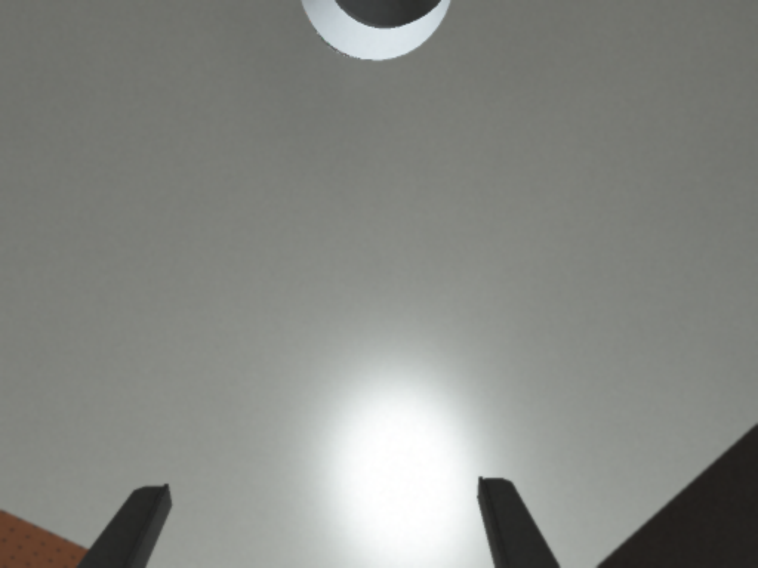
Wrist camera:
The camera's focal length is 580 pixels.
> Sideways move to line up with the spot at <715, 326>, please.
Right 0.201 m.
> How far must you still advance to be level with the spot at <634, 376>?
0.186 m.
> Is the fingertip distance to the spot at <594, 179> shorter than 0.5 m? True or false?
True.
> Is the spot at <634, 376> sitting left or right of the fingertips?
Right.
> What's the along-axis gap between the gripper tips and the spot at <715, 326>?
0.189 m.
